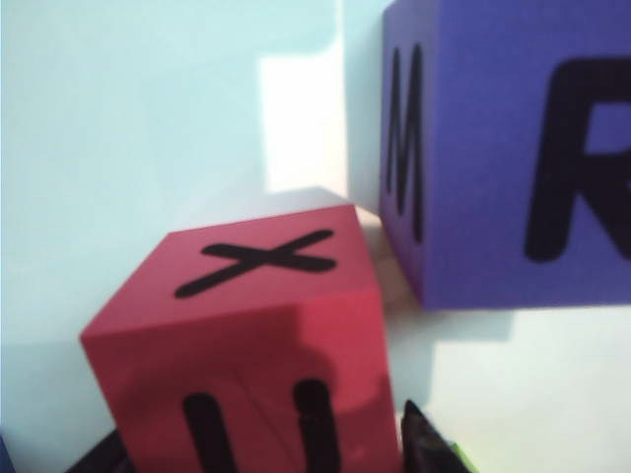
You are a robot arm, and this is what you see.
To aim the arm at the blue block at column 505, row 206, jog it 4 cm to the right and 5 cm up.
